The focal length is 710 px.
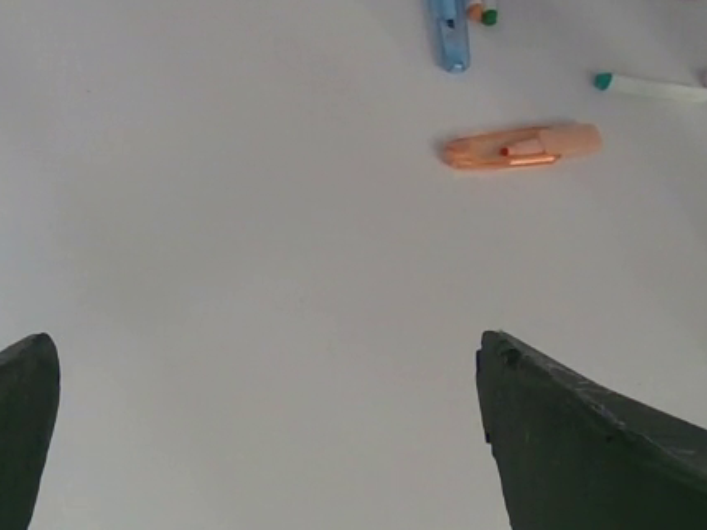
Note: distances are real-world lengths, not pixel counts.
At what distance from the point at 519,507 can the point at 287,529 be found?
261mm

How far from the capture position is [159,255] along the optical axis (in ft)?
1.29

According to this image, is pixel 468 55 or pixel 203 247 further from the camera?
pixel 468 55

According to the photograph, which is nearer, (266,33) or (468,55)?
(266,33)

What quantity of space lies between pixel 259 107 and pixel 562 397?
14.68 inches

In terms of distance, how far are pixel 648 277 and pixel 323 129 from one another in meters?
0.24

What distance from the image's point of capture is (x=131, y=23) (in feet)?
1.46

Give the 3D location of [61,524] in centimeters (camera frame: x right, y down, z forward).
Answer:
(-14.2, 12.6, 32.9)

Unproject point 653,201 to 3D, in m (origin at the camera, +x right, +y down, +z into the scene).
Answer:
(0.209, -0.045, 0.522)

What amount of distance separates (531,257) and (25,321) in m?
0.31

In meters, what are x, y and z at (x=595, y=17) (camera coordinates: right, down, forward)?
(0.187, -0.194, 0.575)

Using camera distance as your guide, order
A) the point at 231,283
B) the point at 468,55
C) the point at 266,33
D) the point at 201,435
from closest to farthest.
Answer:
the point at 201,435
the point at 231,283
the point at 266,33
the point at 468,55

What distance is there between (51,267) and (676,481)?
13.97 inches

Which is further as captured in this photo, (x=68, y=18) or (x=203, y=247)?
(x=68, y=18)

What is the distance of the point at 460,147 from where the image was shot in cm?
47.7

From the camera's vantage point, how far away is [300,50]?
477 millimetres

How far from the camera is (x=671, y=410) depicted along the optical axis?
46.3 cm

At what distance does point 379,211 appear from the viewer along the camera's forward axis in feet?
1.48

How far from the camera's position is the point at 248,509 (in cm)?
36.0

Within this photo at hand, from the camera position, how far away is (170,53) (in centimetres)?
44.5

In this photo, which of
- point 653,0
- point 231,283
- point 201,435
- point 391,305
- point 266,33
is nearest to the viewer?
point 201,435

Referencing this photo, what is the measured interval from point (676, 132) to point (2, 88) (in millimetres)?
473

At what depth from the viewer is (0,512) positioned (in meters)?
0.11
